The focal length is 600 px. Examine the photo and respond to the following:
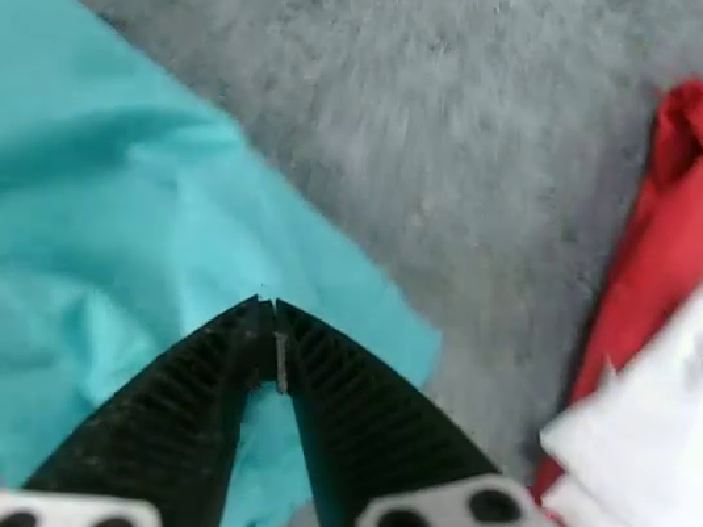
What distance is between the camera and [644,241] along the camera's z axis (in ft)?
0.651

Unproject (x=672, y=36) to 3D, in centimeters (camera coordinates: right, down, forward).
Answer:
(10.7, -7.6, 20.4)

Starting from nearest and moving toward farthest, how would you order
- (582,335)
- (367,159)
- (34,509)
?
1. (34,509)
2. (367,159)
3. (582,335)

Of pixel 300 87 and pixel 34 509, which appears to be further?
pixel 300 87

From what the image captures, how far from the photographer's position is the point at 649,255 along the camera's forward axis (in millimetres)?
195

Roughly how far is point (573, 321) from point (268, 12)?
149 mm

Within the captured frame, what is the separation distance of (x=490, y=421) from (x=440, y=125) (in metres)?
0.109

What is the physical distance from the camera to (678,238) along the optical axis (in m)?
0.189

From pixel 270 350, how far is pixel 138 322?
0.064 metres

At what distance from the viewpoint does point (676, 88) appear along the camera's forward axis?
0.672 ft

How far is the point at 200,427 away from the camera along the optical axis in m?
0.094

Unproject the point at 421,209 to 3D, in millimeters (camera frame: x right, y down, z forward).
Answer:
(23, -18, 198)

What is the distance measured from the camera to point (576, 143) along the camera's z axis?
0.205m

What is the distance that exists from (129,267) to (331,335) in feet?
0.252

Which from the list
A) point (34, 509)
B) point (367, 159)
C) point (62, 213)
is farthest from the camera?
point (367, 159)

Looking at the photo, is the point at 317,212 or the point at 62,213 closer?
the point at 62,213

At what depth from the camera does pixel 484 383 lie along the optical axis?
8.64 inches

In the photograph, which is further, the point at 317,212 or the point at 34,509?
the point at 317,212

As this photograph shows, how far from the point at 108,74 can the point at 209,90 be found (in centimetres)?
3.0

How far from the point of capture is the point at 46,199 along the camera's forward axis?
162 millimetres

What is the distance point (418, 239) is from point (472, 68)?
0.057 meters

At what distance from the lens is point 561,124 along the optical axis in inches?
7.97

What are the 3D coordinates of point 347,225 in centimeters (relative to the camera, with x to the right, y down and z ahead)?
(-0.1, -1.2, 19.4)
